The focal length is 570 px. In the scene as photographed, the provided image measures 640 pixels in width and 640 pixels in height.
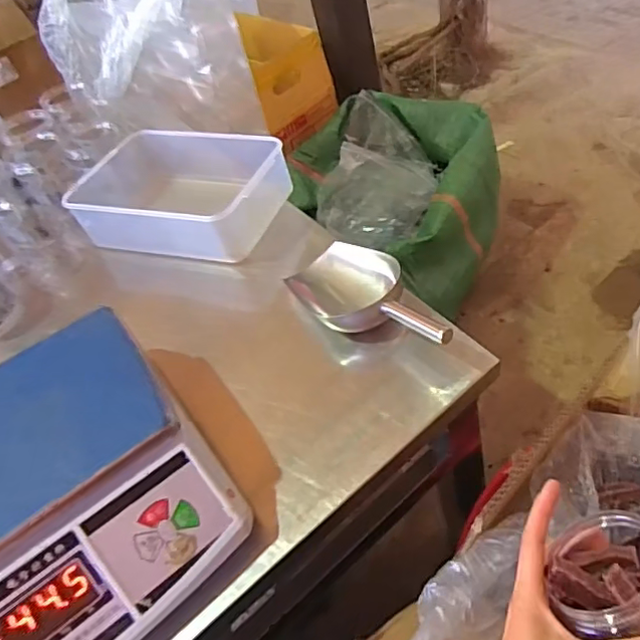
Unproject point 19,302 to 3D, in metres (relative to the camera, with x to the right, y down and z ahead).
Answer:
(-0.381, -0.032, 0.858)

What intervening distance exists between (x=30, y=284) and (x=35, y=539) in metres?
0.455

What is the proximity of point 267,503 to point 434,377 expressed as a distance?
24.0 centimetres

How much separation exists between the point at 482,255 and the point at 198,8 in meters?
0.760

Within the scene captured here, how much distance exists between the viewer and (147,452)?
53.6cm

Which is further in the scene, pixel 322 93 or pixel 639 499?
pixel 322 93

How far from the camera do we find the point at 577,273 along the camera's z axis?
1387 mm

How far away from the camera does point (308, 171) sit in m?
1.328

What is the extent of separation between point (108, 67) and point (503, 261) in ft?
3.240

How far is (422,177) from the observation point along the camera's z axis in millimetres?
1286

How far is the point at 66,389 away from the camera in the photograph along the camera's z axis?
0.614 meters

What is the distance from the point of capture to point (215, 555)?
53.5 cm

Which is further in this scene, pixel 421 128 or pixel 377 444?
pixel 421 128

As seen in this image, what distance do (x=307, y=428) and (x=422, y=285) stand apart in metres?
0.584

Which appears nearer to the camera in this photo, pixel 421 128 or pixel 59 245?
pixel 59 245

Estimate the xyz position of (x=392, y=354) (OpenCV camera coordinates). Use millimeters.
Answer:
(96, 38, 710)

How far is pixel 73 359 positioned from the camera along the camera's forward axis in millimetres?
621

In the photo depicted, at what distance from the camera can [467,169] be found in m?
1.132

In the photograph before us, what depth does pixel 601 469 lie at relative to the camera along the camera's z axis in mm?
544

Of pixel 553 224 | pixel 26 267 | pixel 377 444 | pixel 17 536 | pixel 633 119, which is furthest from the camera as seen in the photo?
pixel 633 119

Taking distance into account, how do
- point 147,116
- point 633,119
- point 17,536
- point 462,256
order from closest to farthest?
1. point 17,536
2. point 462,256
3. point 147,116
4. point 633,119

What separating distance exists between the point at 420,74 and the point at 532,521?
83.59 inches

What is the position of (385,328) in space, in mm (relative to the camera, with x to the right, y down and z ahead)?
(85, 6, 690)
